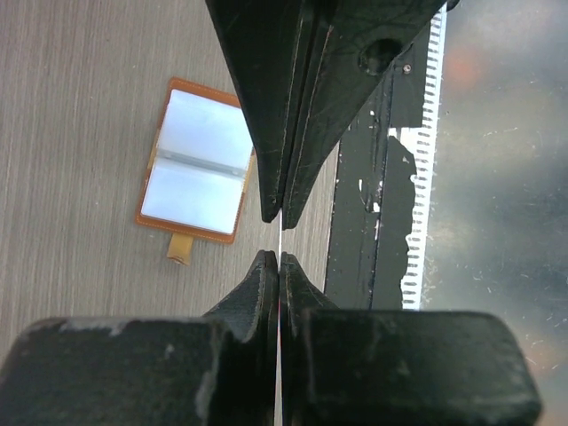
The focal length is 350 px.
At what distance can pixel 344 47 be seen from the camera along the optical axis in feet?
0.241

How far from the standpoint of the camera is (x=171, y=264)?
36.4 centimetres

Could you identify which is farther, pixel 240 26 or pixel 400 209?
pixel 400 209

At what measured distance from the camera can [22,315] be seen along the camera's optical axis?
1.083ft

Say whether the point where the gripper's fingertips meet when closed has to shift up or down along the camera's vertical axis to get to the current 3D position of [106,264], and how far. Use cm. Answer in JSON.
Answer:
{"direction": "down", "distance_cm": 3.1}

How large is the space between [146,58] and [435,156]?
35.6 centimetres

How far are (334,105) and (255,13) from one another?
3.1 cm

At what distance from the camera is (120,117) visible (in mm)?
352

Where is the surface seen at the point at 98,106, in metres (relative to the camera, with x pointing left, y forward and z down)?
(0.187, 0.347, -0.110)

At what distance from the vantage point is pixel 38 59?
1.097 ft

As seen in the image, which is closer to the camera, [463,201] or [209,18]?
[209,18]

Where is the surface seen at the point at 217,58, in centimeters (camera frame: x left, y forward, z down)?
(7.3, 37.7, -17.0)

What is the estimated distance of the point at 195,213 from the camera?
0.361 metres

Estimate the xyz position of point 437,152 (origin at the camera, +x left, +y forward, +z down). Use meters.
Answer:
(-0.194, 0.442, -0.080)

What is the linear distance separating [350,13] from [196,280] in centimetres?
34.0

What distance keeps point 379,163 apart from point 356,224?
0.080 m

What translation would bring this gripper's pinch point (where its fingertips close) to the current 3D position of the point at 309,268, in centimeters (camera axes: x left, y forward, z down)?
(-3.1, 25.2, 4.3)

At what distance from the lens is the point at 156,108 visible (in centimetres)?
36.1

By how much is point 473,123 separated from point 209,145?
1.126ft

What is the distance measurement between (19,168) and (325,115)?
35.8 centimetres

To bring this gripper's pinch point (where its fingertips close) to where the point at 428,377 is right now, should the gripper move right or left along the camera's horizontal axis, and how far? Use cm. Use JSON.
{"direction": "right", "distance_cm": 1.6}

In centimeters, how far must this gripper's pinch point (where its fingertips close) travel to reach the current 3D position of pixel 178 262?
24.2

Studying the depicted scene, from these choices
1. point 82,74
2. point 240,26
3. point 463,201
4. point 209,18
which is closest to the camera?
point 240,26

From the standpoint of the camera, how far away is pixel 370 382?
0.030 m

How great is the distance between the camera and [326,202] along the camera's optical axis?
0.407 meters

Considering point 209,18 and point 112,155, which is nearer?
point 112,155

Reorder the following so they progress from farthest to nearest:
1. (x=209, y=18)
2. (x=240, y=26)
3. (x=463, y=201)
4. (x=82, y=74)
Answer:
(x=463, y=201) > (x=209, y=18) > (x=82, y=74) > (x=240, y=26)
